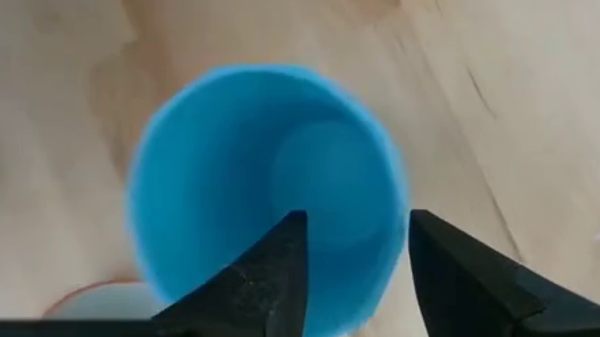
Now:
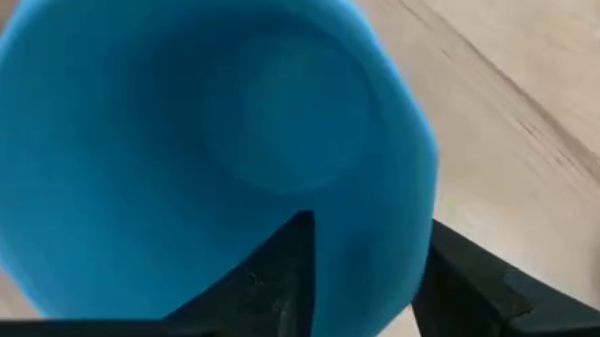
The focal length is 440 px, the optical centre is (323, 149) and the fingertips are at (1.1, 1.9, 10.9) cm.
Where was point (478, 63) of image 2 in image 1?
[494, 219]
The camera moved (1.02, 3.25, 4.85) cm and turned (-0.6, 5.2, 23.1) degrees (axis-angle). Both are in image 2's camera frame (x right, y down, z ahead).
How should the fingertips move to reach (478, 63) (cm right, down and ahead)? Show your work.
Match in image 1: (494, 219)
Lens distortion: small
Without the rotation = (494, 219) rotated by (0.6, -5.2, -23.1) degrees = (463, 150)
Shift in y = 150 - 63 = 87 px
Pixels from centre = 150 - 149 = 1 px
Depth = (focal length * move down - pixels from centre * move ahead) / shift = (440 * 3.25 - 1 * 4.85) / 87 = (1430 - 4.85) / 87 = 1425.15 / 87 = 16.4 cm
Right of the camera = (x - centre x) * depth / focal length = (478 - 323) * 16.4 / 440 = 5.8 cm
Down from the camera = (y - centre y) * depth / focal length = (63 - 149) * 16.4 / 440 = -3.2 cm
From the fingertips = (right, down, depth) - fingertips = (5.8, -3.2, 16.4) - (1.1, 1.9, 10.9) = (4.7, -5.1, 5.5) cm
Between the fingers? no
